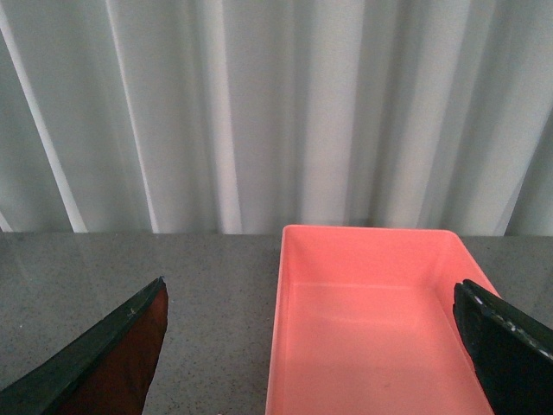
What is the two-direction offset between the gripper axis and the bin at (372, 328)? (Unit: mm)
123 millimeters right, then 304 millimeters down
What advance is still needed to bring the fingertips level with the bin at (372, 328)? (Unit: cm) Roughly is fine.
roughly 25 centimeters
